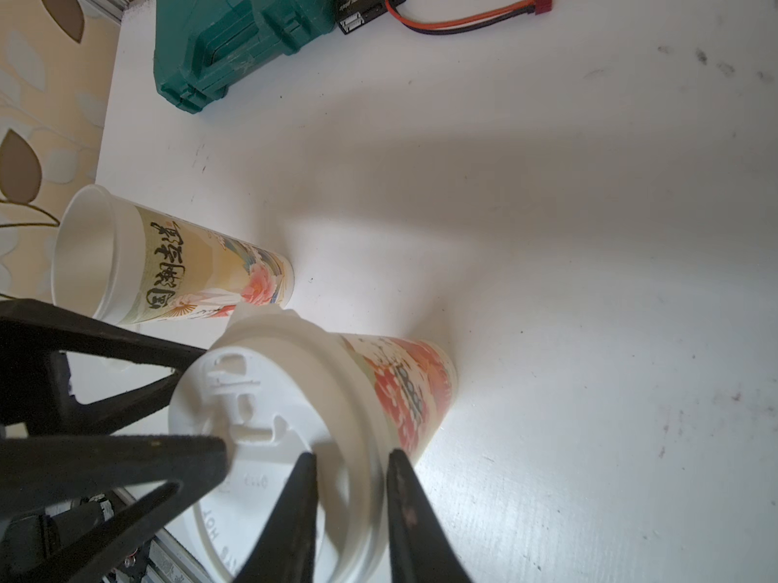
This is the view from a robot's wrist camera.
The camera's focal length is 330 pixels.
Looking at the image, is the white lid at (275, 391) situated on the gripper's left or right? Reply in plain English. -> Aligning the TCP with the white lid at (275, 391) requires a shift to the left.
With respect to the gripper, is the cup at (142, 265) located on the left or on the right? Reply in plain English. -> The lateral correction needed for the cup at (142, 265) is to the left.
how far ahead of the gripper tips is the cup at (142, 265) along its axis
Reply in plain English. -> Looking down the gripper's axis, the fingertips are behind the cup at (142, 265) by 120 mm.
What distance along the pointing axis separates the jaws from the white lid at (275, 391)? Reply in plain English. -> The along-axis distance from the fingertips to the white lid at (275, 391) works out to 20 mm.
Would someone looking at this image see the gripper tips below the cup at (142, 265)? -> Yes.
